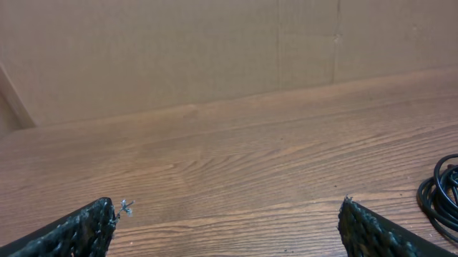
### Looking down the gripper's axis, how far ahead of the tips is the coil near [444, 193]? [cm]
12.6

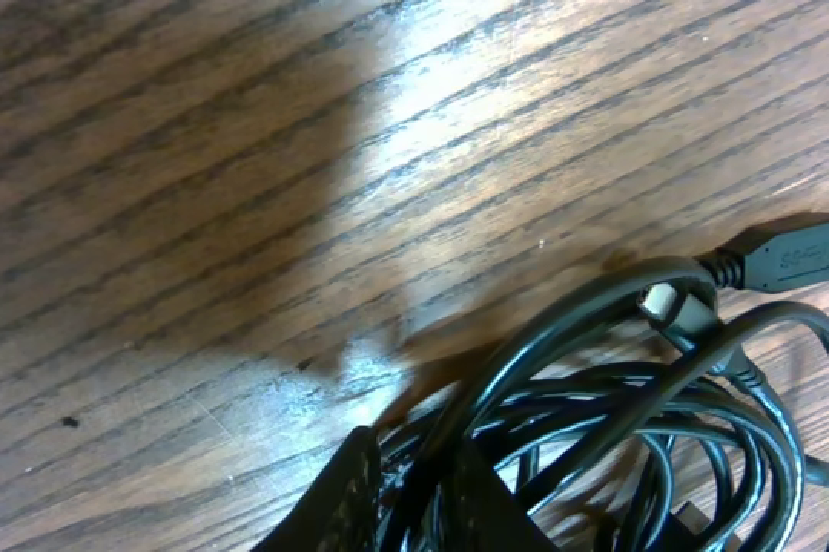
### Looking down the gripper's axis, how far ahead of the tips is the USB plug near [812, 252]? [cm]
4.1

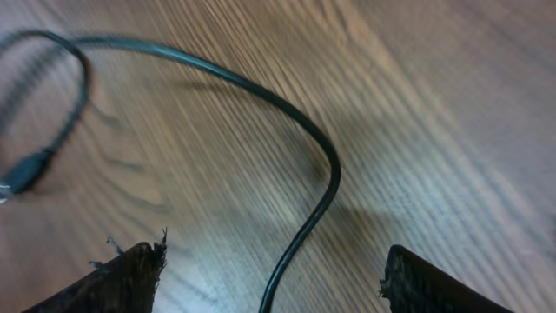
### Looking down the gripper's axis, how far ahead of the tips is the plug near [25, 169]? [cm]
10.6

